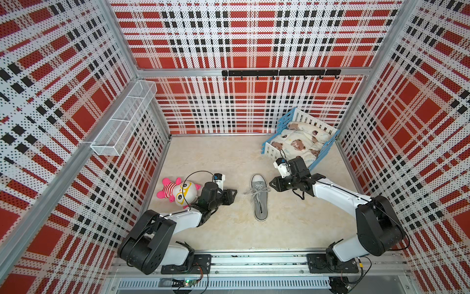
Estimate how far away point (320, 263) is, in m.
0.744
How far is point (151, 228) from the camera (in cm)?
49.3
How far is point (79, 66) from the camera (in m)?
0.617
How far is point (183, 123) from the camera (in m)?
1.235
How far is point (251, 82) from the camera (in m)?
0.987
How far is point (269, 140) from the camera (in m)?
1.089
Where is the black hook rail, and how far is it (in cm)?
(241, 72), 89.3 cm
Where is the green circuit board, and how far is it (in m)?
(175, 282), 0.736 m
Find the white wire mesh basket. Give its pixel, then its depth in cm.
(111, 140), 69.8 cm
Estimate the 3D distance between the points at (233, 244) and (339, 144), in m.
0.946
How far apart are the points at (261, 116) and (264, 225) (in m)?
0.675
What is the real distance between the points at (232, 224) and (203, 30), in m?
0.888
